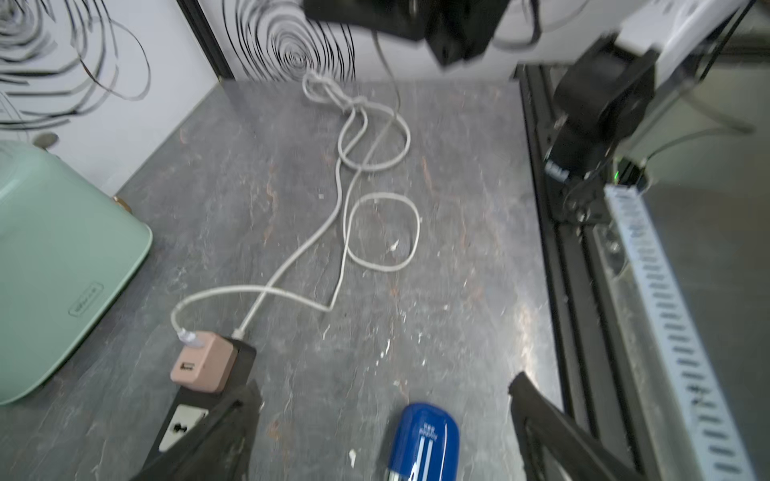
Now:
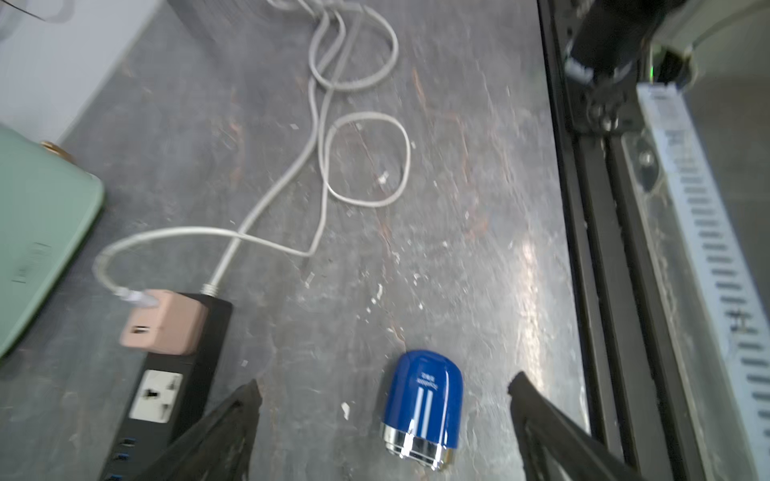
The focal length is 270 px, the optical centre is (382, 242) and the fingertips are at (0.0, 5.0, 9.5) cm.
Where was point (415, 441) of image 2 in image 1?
out of view
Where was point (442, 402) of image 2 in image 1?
[441, 453]
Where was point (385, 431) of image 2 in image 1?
[389, 478]
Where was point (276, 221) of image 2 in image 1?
[300, 276]
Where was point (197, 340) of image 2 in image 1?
[226, 380]
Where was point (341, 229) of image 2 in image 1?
[356, 287]
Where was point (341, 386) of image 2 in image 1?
[349, 433]
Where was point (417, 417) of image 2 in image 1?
[418, 464]
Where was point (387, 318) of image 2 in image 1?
[393, 372]
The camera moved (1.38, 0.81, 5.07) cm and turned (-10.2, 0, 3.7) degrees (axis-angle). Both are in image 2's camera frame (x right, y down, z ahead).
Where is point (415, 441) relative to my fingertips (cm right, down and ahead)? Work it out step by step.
Same point in image 1: out of view, so can't triangulate
Estimated depth ≈ 18.5 cm
Right of the camera ≈ 2.3 cm
Down from the camera ≈ 12.8 cm
From the fingertips = (right, down, depth) - fingertips = (2.3, 12.8, 18.5) - (0.0, 5.0, 9.5) = (2.3, 7.8, 9.0) cm
Would closing now pinch that exact spot? no
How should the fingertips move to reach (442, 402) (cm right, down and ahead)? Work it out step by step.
Same point in image 1: (441, 453)
Lens distortion: small, but non-square pixels can throw off triangulation
Estimated depth ≈ 19.3 cm
Right of the camera ≈ 4.3 cm
Down from the camera ≈ 10.7 cm
From the fingertips = (right, down, depth) - fingertips = (4.3, 10.7, 19.3) - (0.0, 5.0, 9.5) = (4.3, 5.7, 9.8) cm
Would closing now pinch that exact spot? no
